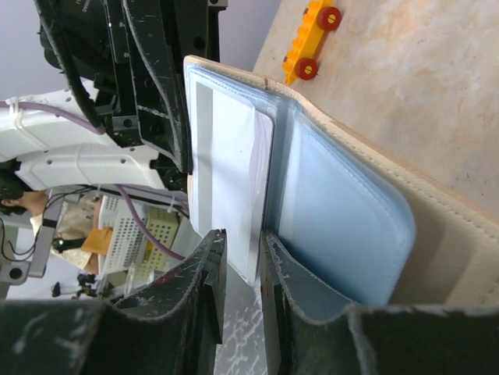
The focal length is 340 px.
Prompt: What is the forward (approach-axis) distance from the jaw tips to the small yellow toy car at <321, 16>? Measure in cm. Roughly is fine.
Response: Roughly 35 cm

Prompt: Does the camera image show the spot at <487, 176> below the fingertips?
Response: No

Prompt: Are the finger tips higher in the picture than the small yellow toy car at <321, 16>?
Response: No

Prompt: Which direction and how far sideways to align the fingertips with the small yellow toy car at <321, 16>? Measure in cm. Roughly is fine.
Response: 9 cm right

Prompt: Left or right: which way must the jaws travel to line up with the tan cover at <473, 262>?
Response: Right

